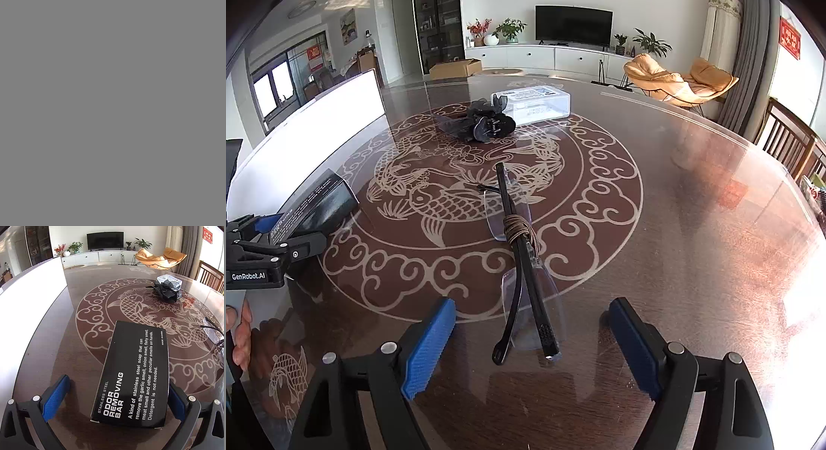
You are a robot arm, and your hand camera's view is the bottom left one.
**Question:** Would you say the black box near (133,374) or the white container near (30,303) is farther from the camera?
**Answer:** The white container.

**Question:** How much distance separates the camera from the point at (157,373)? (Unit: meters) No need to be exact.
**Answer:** 0.09 meters.

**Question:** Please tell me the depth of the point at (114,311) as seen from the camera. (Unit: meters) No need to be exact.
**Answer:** 0.19 meters.

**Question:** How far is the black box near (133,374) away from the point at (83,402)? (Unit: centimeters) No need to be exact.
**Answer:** 6 centimeters.

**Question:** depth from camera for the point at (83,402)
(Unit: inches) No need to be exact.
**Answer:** 4 inches.

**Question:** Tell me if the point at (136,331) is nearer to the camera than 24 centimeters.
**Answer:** Yep.

